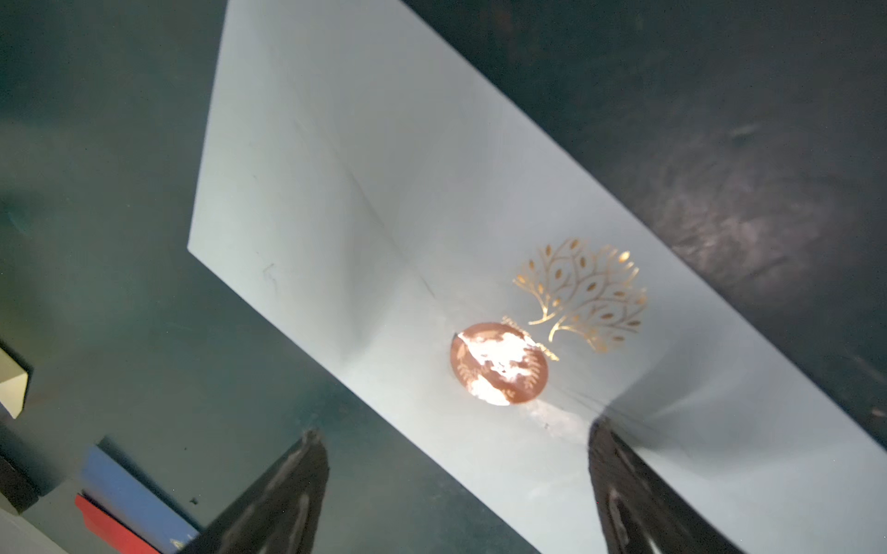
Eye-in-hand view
- With y growing downward, would a filter keeping objects whose y is greater than the y of the round copper-coloured seal located at (500, 364) keep the cream envelope located at (386, 191)?
- No
- If objects were handed over in order from the top of the image to the bottom, which of the round copper-coloured seal located at (500, 364) or the cream envelope located at (386, 191) would be handed over first?
- The cream envelope
